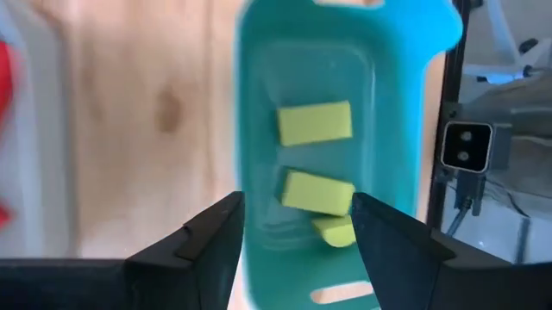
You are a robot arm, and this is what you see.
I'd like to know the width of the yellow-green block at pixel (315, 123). About 2.9 centimeters
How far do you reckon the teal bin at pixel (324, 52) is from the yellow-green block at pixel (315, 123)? About 6.0 centimeters
